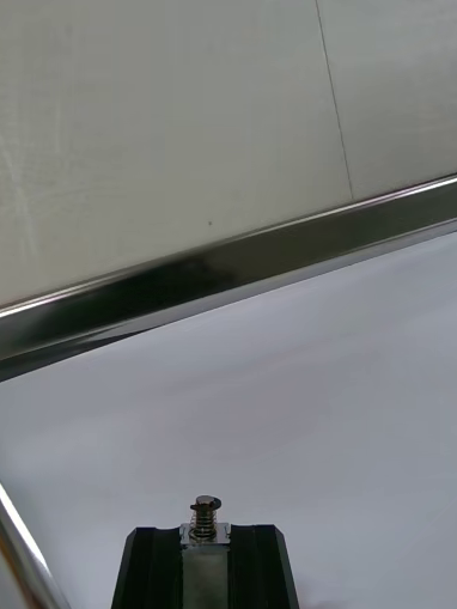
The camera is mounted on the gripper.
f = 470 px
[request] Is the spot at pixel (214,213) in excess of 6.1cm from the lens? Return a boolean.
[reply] True
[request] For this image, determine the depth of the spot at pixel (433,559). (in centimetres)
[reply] Approx. 19.1cm
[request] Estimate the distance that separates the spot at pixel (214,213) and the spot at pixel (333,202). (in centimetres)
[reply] Approx. 3.7cm
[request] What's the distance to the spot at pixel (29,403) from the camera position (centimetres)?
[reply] Approx. 14.2cm
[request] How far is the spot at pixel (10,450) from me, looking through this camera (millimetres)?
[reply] Approx. 145mm
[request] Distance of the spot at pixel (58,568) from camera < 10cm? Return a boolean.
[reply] False
